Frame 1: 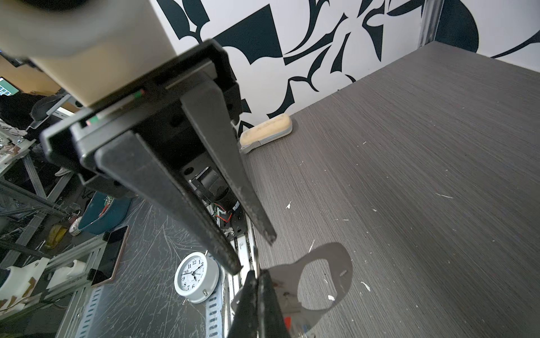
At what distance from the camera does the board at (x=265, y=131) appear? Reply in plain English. Around 609 mm.
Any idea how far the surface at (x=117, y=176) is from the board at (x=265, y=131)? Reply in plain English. About 549 mm apart.
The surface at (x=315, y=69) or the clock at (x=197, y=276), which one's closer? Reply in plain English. The clock at (x=197, y=276), it seems.
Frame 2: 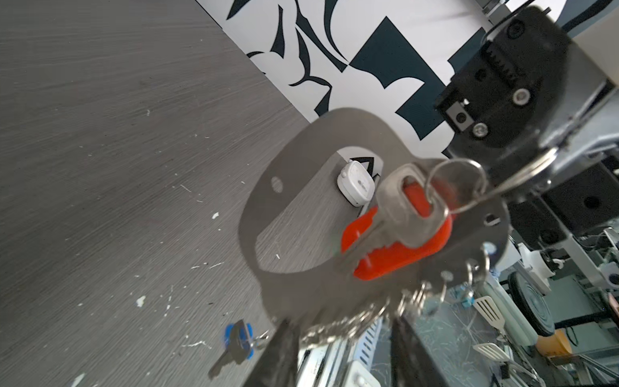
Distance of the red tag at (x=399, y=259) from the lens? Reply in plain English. The red tag at (x=399, y=259) sits about 91 mm away.
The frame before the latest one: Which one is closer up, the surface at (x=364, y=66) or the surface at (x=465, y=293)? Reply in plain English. Looks like the surface at (x=465, y=293).
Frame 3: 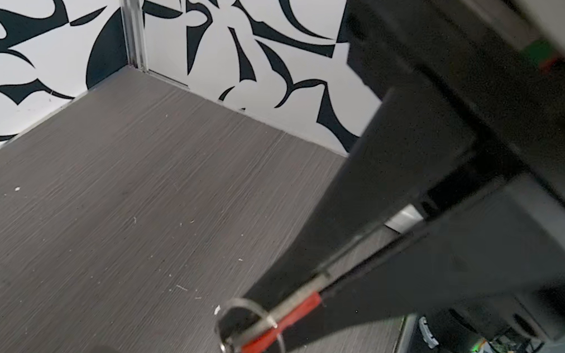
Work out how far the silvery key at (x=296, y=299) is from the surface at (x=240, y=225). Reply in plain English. I'd say 494 mm.
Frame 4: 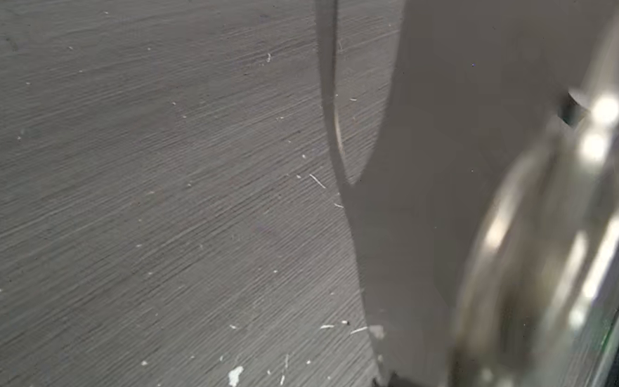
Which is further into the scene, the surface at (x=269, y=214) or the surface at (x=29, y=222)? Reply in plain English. The surface at (x=269, y=214) is the more distant one.
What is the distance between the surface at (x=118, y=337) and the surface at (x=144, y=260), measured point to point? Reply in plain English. They're about 45 mm apart.
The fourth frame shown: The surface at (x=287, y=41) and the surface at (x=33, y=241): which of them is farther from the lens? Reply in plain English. The surface at (x=287, y=41) is deeper.
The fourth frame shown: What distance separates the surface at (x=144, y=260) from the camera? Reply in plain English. 326 mm or so.
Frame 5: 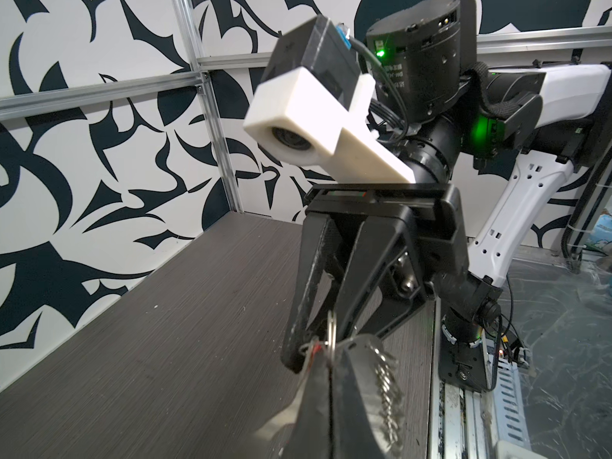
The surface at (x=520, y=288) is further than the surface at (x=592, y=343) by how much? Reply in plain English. Depth difference is 113 mm.
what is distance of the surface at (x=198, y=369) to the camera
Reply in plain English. The depth is 498 mm.
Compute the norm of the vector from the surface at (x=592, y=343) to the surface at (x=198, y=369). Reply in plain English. They're about 711 mm apart.
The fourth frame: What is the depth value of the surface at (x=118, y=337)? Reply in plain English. Approximately 299 mm.
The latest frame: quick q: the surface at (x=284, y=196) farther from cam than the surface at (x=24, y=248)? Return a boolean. true
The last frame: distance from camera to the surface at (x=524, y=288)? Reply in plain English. I'd estimate 530 mm.
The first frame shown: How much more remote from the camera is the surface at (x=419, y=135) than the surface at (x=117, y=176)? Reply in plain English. Approximately 355 mm.
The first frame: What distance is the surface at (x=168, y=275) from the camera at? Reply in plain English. Roughly 470 mm from the viewpoint.
